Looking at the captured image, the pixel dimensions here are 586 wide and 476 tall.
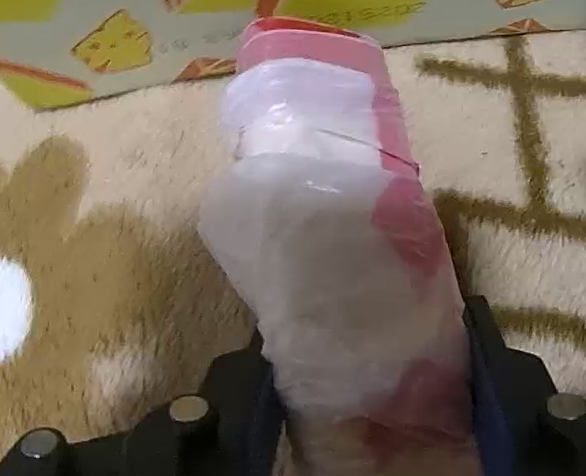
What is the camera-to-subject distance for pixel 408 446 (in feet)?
0.301

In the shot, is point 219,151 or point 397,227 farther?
point 219,151

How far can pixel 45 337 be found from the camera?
0.141 meters

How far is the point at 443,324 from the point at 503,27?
0.108m

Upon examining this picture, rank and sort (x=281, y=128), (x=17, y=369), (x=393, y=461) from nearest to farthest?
(x=393, y=461)
(x=281, y=128)
(x=17, y=369)

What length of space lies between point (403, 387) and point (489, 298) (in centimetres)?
4.6

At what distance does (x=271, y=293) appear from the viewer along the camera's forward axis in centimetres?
10.0

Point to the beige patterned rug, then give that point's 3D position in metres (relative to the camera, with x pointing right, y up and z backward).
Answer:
(50, 235), at (-0.079, -0.001, -0.154)

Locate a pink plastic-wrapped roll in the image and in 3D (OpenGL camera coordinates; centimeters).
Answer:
(347, 303), at (1.0, -1.2, -9.7)

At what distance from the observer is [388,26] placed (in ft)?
0.493

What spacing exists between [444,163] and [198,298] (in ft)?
0.258

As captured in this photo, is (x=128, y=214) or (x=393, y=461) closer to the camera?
(x=393, y=461)

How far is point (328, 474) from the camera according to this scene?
0.091m

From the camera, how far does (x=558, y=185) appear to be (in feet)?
0.435

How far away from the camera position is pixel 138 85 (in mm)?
168

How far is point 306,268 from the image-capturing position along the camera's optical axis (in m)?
0.099

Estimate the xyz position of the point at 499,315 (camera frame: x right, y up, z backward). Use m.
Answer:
(0.052, -0.021, -0.124)

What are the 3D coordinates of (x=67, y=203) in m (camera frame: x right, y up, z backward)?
(-0.074, 0.009, -0.158)

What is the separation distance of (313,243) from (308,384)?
0.089 feet
